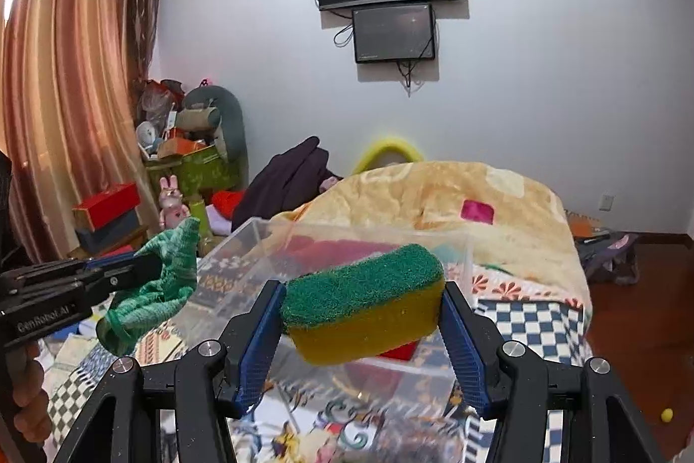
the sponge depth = 10.0 centimeters
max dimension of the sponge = 5.6 centimeters
